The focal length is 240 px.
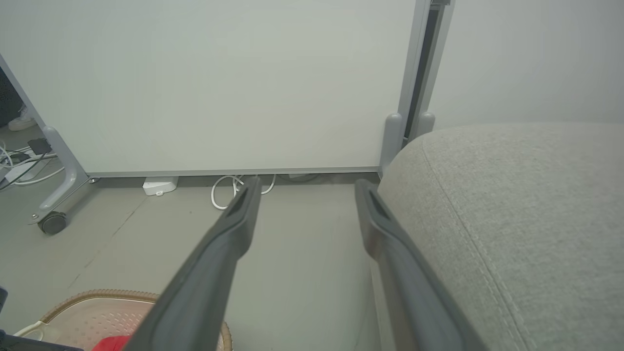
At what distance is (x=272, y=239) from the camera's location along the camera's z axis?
602 mm

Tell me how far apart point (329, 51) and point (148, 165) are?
61.5 centimetres

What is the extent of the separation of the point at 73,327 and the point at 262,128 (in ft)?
1.687

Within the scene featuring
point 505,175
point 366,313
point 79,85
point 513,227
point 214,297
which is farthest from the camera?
point 79,85

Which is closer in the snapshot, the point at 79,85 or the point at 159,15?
the point at 159,15

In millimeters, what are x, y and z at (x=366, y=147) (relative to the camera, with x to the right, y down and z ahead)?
(154, -71, 654)

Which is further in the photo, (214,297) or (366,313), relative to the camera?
(366,313)

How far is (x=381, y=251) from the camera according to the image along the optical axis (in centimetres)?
7.5

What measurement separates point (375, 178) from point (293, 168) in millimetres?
263

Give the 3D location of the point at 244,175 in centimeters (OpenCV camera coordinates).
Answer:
(-21.7, 0.6, 79.3)

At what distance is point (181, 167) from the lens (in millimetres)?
717

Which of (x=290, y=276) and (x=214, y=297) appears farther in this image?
(x=290, y=276)

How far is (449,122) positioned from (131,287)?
844 millimetres

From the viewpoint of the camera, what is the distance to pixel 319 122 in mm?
612

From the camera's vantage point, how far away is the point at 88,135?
65.9cm

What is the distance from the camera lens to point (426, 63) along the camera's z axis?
52.2 cm

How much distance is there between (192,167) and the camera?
2.348 ft

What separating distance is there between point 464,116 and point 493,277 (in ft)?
1.813

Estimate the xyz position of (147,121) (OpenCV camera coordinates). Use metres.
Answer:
(-0.430, -0.139, 0.625)

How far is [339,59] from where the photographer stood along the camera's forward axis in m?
0.521

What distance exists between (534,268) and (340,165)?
558 mm

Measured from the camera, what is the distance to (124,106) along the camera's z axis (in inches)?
23.70

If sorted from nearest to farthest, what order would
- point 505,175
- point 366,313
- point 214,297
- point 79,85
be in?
point 214,297, point 505,175, point 366,313, point 79,85
